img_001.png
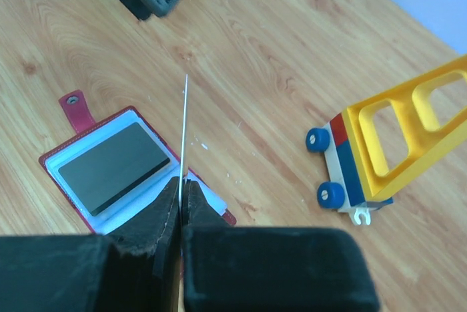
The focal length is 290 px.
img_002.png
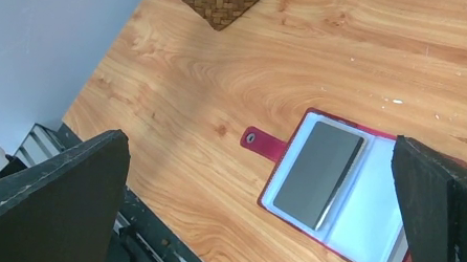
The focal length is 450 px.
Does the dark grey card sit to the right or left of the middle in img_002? right
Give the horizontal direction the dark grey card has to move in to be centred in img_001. right
